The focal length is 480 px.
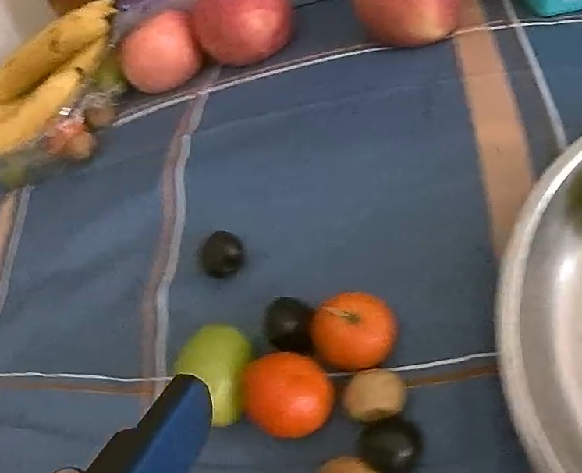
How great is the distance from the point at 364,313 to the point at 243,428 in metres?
0.09

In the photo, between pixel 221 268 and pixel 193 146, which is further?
pixel 193 146

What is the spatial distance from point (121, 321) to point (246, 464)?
12.2 centimetres

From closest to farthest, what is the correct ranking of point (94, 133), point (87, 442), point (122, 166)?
point (87, 442), point (122, 166), point (94, 133)

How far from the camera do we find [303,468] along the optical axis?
19.9 centimetres

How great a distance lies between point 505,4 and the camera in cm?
29.0

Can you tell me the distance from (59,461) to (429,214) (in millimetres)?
267

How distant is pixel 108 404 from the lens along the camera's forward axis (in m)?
0.26

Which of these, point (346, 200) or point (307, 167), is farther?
point (307, 167)

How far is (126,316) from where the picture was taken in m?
0.28

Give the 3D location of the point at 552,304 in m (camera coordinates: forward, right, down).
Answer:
(0.181, 0.111, 0.029)

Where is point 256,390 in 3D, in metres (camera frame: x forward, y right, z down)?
(0.197, -0.016, 0.065)

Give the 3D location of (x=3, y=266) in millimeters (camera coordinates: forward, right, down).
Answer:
(367, -257, 24)

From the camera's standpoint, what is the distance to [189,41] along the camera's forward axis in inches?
13.79

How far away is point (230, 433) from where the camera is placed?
22.1 centimetres

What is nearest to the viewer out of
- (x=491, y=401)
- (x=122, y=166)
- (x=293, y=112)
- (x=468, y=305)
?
(x=491, y=401)

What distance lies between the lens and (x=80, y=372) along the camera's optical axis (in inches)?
10.87

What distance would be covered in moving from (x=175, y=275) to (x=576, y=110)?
9.74 inches

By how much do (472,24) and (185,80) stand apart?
224mm

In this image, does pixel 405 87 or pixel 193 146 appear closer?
pixel 405 87

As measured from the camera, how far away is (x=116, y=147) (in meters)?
0.37

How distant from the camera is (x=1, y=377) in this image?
0.31m

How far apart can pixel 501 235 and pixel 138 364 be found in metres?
0.21
